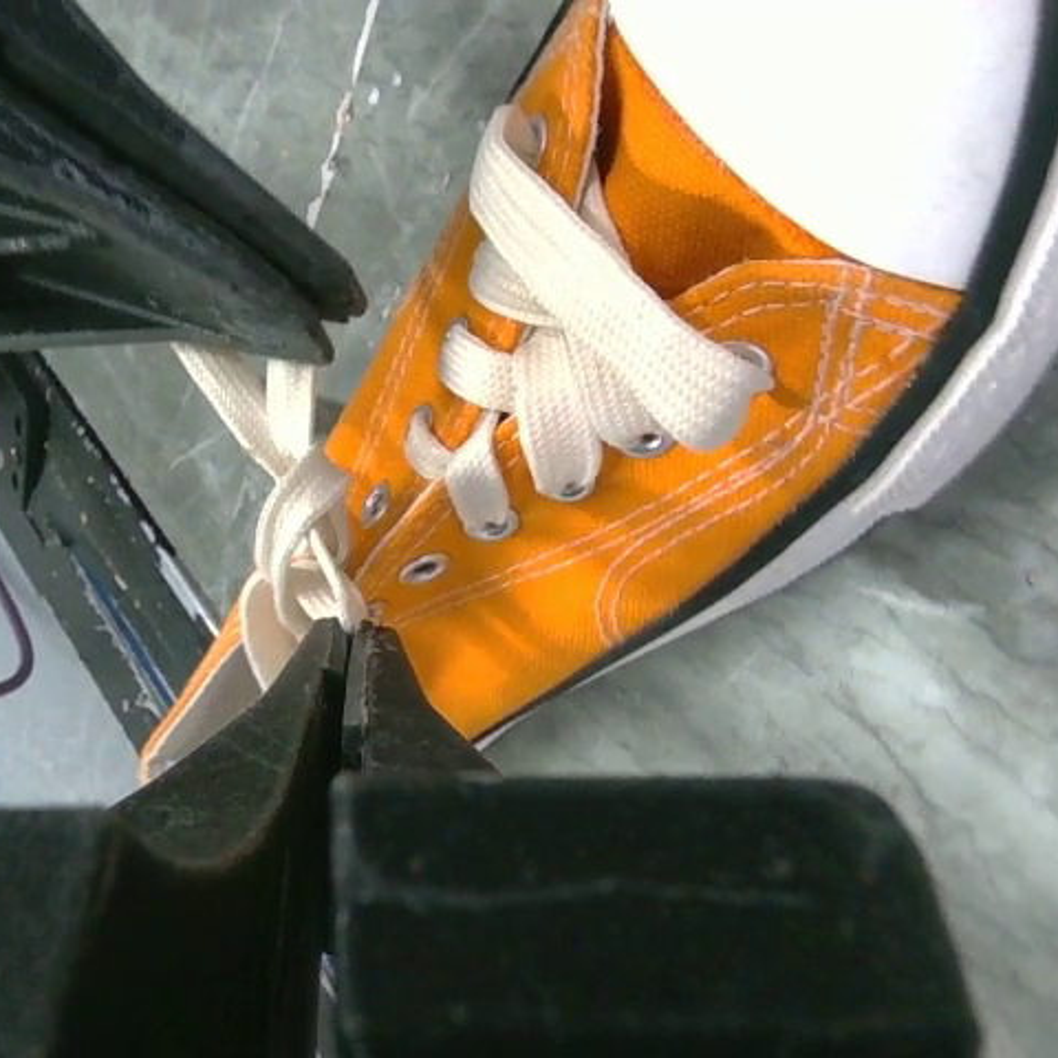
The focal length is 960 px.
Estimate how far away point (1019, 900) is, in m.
0.156
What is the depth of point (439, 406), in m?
0.163
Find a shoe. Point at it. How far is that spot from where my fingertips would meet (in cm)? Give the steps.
Where the fingertips would meet: pixel (359, 644), depth ≈ 14.9 cm
Shoe: pixel (673, 391), depth ≈ 11.9 cm
Ahead = object depth - fingertip depth = 11.9 - 14.9 = -3.0 cm
Right of the fingertips ≈ 4.0 cm
Down from the fingertips ≈ -3.5 cm
Straight-line distance = √(ahead² + right² + down²) = √((-3.0)² + 4.0² + (-3.5)²) = 6.1 cm
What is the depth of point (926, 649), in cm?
15.8
